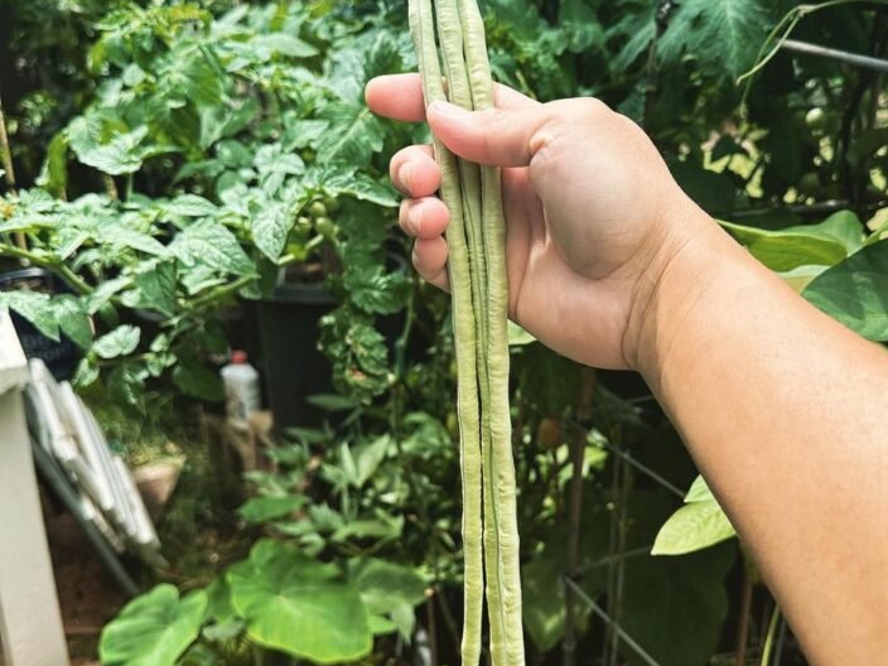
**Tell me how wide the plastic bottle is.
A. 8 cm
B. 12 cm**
A. 8 cm

